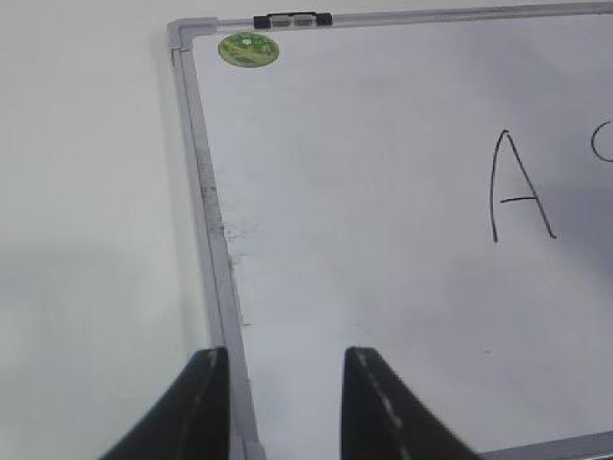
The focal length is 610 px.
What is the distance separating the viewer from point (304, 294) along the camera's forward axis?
37.9 cm

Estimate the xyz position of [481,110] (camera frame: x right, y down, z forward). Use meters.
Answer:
(0.143, -0.098, 0.510)

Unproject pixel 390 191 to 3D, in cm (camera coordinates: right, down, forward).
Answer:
(6.1, -2.8, 44.3)

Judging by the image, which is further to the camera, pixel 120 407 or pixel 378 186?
pixel 378 186

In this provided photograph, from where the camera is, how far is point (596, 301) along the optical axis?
399 mm

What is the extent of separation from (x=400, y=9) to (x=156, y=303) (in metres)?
0.41

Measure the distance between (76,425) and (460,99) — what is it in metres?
0.38

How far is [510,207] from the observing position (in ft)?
1.46

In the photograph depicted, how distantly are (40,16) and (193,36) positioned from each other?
143 millimetres

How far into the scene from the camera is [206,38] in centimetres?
53.9

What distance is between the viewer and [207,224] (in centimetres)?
40.9

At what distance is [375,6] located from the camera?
0.61 metres

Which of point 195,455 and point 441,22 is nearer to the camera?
point 195,455

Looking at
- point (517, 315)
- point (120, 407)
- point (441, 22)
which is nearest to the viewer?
point (120, 407)

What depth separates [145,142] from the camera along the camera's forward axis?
0.46 metres

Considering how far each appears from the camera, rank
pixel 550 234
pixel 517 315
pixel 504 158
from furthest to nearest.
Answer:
1. pixel 504 158
2. pixel 550 234
3. pixel 517 315

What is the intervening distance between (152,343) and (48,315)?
0.214 ft

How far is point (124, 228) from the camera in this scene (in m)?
0.40

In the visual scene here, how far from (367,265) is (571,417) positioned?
14.3 cm

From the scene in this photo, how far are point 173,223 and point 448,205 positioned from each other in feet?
0.63

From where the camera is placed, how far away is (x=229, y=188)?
430mm

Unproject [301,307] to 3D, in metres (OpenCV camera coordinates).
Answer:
(-0.003, 0.047, 0.373)

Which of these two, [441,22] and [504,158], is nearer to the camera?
[504,158]
